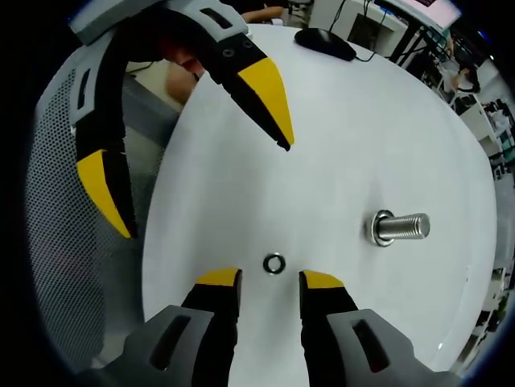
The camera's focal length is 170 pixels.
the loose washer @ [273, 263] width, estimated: 0.8 inches.
